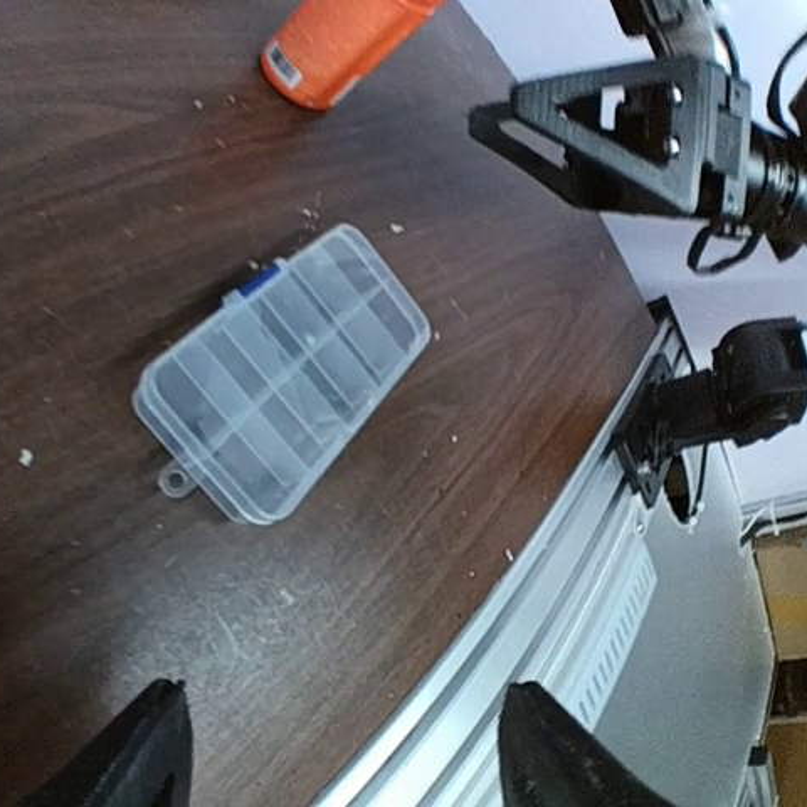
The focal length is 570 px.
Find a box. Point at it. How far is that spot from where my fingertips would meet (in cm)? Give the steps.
Where the fingertips would meet: at (347, 713), depth ≈ 9.3 cm
Box: at (284, 374), depth ≈ 20.0 cm
Forward = object depth - fingertip depth = 20.0 - 9.3 = 10.7 cm
Right of the fingertips ≈ -2.1 cm
Down from the fingertips ≈ -6.9 cm
Straight-line distance = √(forward² + right² + down²) = √(10.7² + (-2.1)² + (-6.9)²) = 12.9 cm
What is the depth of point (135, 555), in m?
0.166
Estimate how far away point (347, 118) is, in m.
0.303
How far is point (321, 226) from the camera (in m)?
0.261
